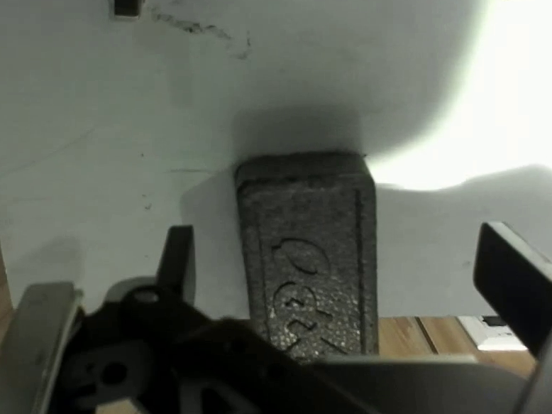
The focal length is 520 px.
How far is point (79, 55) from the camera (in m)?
0.206
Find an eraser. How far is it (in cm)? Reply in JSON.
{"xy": [313, 216], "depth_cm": 17.7}
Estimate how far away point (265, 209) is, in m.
0.177
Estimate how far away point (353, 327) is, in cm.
18.3
